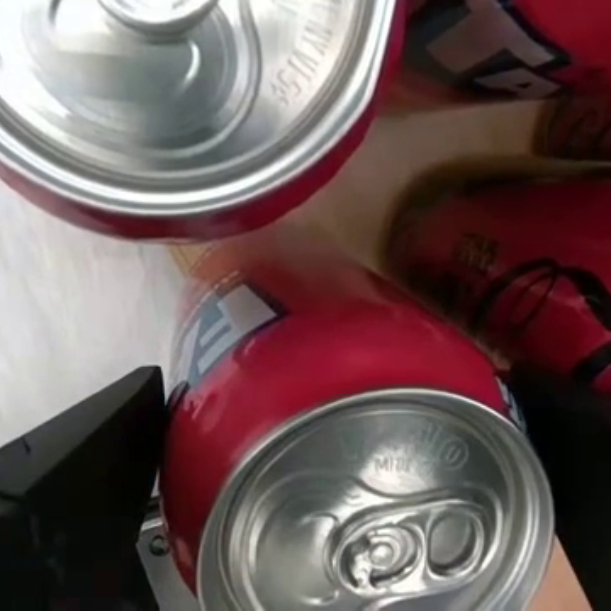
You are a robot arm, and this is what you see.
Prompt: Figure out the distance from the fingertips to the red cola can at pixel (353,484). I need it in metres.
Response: roughly 0.031 m

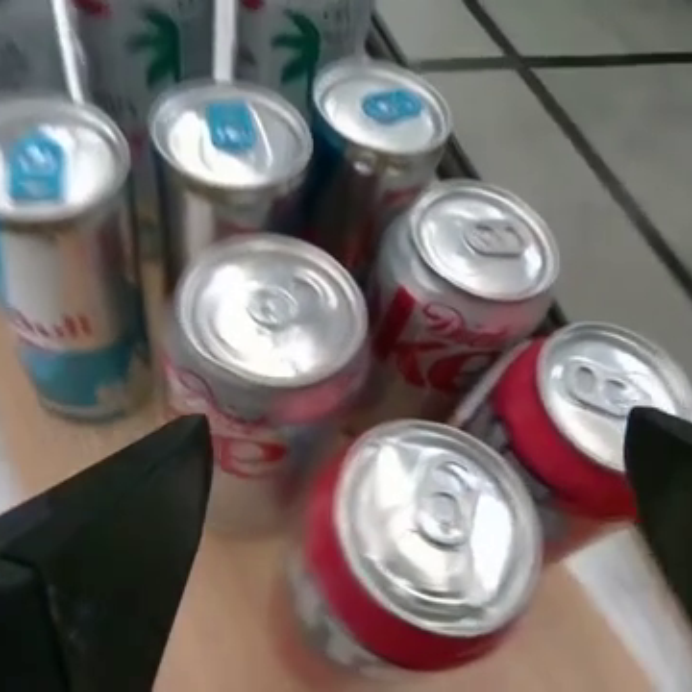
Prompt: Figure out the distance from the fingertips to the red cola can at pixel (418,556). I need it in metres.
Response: roughly 0.054 m

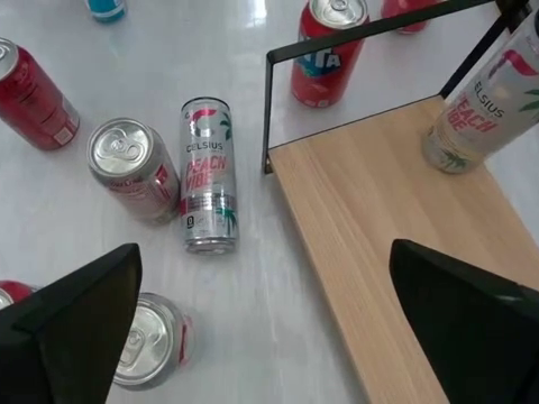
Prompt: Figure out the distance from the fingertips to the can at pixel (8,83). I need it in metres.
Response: roughly 0.330 m

